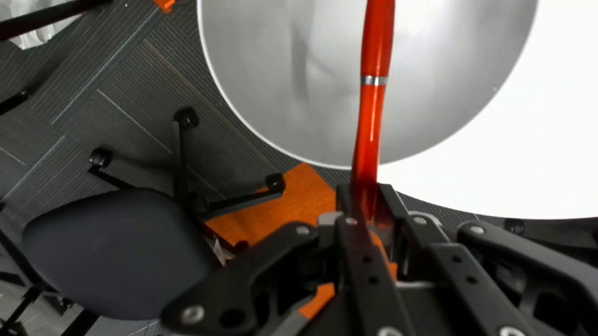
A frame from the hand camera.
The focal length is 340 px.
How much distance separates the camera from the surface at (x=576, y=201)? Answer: About 31.8cm.
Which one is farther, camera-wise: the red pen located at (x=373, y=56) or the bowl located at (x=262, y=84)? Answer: The bowl sits farther back.
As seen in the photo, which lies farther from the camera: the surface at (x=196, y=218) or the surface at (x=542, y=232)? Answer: The surface at (x=542, y=232) is further.
